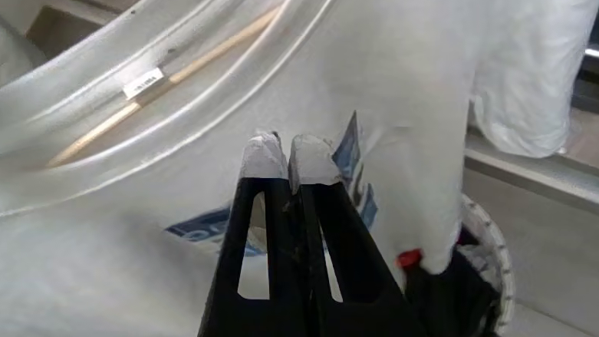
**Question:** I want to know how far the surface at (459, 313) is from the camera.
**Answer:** 83.6 cm.

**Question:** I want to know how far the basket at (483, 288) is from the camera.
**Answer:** 84.1 cm.

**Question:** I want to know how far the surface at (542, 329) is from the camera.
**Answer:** 107.1 cm.

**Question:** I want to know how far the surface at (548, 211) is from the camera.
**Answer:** 113.7 cm.

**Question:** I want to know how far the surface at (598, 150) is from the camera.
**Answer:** 89.8 cm.

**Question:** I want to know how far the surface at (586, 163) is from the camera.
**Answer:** 89.9 cm.

